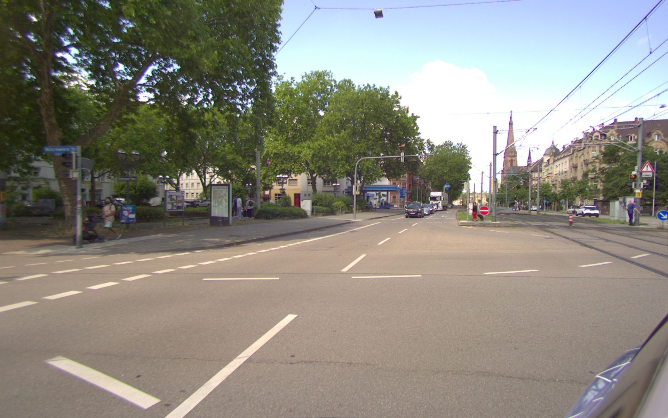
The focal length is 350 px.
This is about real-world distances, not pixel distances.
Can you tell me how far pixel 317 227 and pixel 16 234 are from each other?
47.6 feet

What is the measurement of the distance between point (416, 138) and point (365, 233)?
39.6m

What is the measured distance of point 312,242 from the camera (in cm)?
1396

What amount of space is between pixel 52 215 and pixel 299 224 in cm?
1682

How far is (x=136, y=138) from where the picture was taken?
140 feet

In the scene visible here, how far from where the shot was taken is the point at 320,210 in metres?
35.9

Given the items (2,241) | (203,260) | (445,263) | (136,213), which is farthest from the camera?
(136,213)

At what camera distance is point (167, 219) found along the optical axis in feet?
75.7

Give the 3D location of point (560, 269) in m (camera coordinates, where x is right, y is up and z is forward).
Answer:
(5.33, -1.42, 7.96)

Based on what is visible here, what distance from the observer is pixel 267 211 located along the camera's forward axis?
28412mm

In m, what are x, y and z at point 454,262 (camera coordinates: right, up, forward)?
(3.18, -1.40, 8.75)

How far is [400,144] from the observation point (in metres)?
57.1

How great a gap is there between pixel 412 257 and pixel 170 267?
622 centimetres

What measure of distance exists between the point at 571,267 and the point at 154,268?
9640mm

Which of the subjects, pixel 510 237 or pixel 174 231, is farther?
pixel 174 231

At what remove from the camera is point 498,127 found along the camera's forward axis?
27.8m

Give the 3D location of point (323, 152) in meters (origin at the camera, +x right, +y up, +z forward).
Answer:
(-0.94, 7.20, 49.57)

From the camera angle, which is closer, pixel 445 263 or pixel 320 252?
pixel 445 263

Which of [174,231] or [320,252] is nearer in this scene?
[320,252]

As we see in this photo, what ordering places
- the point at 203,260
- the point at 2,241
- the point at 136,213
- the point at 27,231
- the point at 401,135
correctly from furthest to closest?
the point at 401,135
the point at 136,213
the point at 27,231
the point at 2,241
the point at 203,260

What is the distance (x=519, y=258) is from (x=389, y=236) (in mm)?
7296

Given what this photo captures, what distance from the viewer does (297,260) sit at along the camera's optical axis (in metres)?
9.03

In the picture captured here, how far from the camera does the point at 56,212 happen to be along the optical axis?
2322 cm
